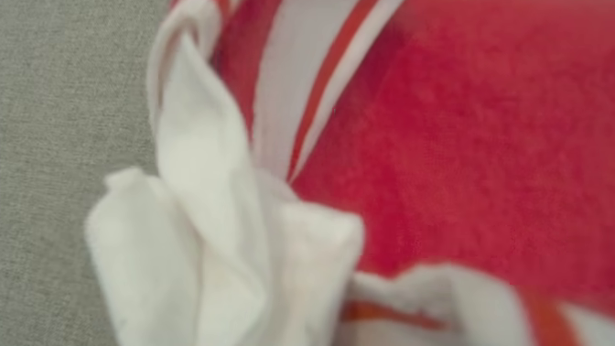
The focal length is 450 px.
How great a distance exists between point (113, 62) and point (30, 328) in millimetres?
113

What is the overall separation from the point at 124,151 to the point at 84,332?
6.9cm

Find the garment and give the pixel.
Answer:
[546,149]

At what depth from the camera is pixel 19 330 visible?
14.4cm

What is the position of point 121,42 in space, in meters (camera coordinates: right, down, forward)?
(-0.080, -0.057, 0.188)

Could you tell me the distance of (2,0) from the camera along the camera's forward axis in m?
0.229

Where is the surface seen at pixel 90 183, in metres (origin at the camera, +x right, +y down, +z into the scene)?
(-0.084, 0.004, 0.163)

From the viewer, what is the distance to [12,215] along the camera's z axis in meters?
0.162

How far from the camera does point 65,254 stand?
0.153m

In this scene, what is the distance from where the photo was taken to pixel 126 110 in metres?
0.175

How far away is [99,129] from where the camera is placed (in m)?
0.173

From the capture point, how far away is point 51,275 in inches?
5.93

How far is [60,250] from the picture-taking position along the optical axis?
154mm
